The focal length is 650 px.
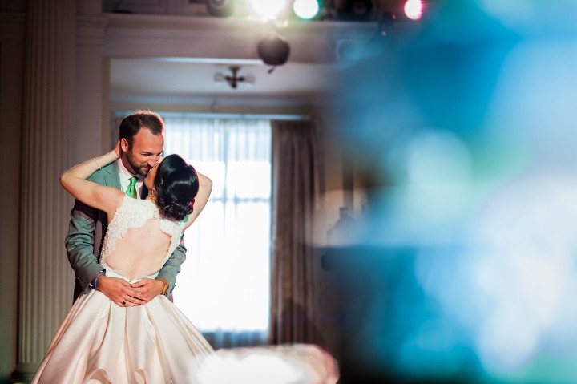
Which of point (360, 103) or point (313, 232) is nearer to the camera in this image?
point (360, 103)

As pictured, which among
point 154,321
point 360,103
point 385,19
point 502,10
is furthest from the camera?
point 360,103

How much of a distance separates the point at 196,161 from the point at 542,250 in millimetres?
4668

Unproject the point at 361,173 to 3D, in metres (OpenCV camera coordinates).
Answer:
(0.75, -0.19, 6.71)

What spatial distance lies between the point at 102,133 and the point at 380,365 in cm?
311

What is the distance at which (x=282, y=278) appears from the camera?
7922mm

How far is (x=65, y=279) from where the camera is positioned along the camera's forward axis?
4648 millimetres

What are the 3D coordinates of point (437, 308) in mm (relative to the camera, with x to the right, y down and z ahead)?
(1158, 905, 5086)

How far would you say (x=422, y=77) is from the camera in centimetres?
534

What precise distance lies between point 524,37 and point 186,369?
10.7 ft

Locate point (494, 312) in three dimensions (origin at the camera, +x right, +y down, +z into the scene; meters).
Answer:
(1.43, 0.84, 4.55)

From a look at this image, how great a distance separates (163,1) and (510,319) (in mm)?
3582

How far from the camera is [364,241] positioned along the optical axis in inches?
255

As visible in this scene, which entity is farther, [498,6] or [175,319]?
[498,6]

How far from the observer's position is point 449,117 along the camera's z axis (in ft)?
16.4

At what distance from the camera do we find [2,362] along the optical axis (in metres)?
4.82

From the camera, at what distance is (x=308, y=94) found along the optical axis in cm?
781

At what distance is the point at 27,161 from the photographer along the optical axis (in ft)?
15.3

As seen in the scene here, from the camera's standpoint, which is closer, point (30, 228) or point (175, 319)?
point (175, 319)

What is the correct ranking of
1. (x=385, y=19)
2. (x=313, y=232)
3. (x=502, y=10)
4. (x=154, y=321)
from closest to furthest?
(x=154, y=321) → (x=502, y=10) → (x=385, y=19) → (x=313, y=232)

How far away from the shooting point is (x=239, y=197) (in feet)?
26.0

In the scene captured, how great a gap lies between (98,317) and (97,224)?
0.32m

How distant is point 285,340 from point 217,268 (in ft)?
3.95
